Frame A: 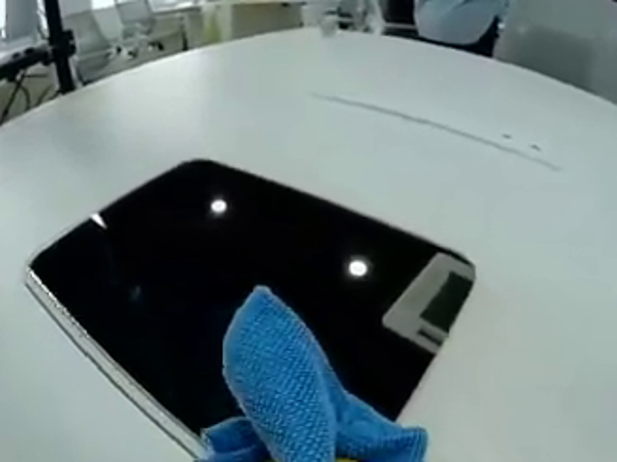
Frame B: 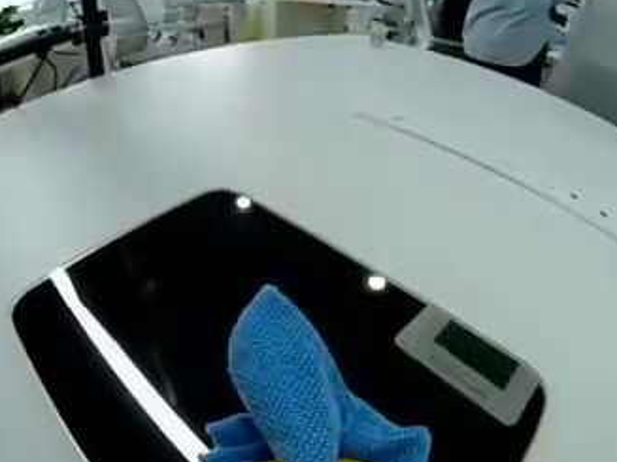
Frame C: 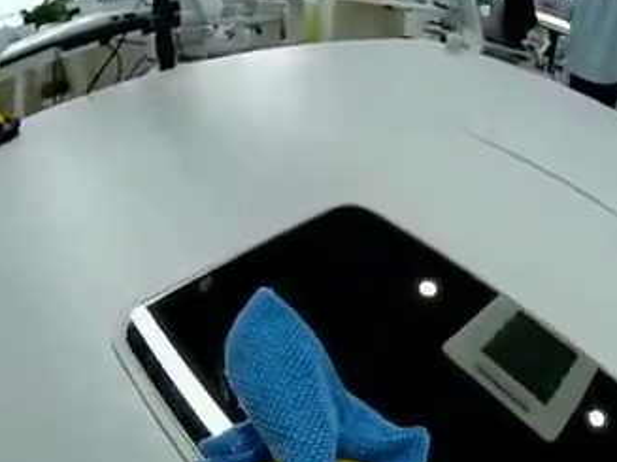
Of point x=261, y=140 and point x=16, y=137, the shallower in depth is point x=261, y=140.
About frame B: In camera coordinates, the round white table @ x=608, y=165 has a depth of 42.8 centimetres.
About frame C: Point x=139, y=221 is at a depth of 24.4 centimetres.
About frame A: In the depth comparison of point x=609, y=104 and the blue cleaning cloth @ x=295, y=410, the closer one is the blue cleaning cloth @ x=295, y=410.
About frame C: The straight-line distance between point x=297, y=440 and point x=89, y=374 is 11.1 centimetres.
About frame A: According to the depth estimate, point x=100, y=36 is 238.5 centimetres from the camera.
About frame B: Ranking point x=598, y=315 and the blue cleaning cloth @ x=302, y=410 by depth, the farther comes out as point x=598, y=315.
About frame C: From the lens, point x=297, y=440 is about 9.5 centimetres away.
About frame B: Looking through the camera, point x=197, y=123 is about 37.9 centimetres away.
